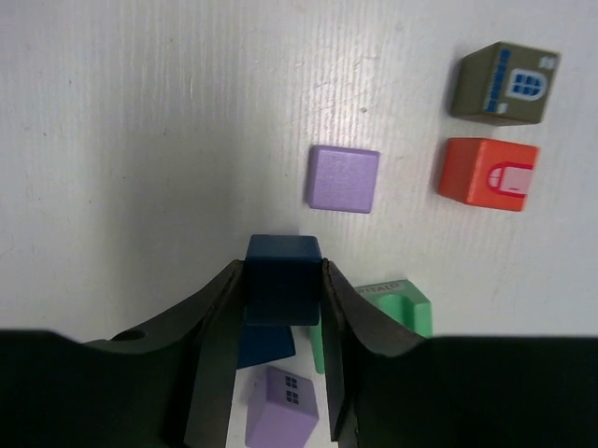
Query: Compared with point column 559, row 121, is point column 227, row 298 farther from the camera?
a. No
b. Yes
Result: a
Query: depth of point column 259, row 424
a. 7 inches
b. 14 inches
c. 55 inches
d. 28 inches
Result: a
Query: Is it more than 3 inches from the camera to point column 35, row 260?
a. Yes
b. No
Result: a
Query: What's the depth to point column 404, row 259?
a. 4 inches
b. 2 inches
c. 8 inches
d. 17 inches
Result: c
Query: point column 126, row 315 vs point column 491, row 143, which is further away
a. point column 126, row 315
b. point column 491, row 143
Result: a
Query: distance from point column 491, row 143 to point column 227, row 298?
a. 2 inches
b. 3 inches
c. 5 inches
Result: c
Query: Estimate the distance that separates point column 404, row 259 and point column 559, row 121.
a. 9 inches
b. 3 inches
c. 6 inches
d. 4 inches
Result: d
